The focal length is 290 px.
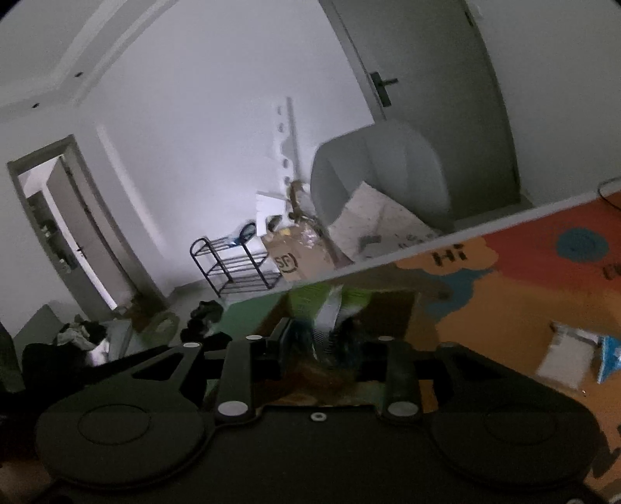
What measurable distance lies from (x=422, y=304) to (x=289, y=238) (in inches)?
62.97

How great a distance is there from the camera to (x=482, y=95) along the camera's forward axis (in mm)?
1402

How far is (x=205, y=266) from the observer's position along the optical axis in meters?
2.412

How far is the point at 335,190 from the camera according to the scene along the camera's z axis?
3.329 ft

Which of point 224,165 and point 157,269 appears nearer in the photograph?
point 224,165

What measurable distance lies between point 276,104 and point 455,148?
46.44 inches

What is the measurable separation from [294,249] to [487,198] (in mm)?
1381

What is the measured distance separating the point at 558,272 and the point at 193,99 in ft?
7.199

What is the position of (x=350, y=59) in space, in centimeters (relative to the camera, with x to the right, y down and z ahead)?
(18.8, -118.8, 145.1)

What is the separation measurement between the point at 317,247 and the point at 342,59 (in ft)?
3.940

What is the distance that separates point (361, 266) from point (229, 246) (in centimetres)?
156.6

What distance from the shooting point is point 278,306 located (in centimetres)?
30.3

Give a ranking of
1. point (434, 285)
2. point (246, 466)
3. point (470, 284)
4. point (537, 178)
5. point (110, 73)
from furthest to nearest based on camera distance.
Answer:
point (110, 73) > point (537, 178) > point (434, 285) > point (470, 284) > point (246, 466)

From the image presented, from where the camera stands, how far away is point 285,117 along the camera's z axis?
1.673m

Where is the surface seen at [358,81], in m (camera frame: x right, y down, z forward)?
(0.236, -1.055, 1.522)

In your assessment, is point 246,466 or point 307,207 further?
point 307,207

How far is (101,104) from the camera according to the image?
5.804 ft

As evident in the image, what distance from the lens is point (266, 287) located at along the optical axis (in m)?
2.033

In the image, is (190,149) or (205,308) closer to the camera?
(190,149)

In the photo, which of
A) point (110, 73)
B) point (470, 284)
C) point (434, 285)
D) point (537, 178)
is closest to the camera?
point (470, 284)

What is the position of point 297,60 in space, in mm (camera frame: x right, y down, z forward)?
(-132, -1219, 1506)

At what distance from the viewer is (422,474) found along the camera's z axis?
0.037 metres

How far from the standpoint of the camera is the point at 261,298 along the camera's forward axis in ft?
1.802
